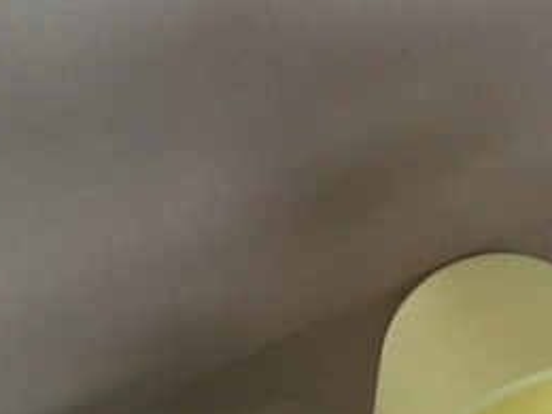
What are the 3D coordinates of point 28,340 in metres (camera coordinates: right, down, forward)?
(-0.058, 0.032, 0.212)

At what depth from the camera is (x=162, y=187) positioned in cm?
20.0

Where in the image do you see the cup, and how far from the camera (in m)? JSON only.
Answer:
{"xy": [504, 359], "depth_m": 0.143}

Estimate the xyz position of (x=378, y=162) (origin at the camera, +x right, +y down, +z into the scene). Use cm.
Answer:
(2.5, -1.1, 19.6)

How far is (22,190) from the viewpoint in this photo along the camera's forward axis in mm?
201

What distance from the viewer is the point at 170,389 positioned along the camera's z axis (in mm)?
215

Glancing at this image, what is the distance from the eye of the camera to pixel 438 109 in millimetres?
191

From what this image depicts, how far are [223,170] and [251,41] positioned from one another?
1.22 inches

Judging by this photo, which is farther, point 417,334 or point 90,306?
point 90,306

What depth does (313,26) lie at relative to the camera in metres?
0.187

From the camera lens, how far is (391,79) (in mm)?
189

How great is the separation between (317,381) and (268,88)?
77 millimetres

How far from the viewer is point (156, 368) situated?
213mm

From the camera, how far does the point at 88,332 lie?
0.211m

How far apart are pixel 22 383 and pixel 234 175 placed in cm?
7.4

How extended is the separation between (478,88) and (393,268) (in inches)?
1.96
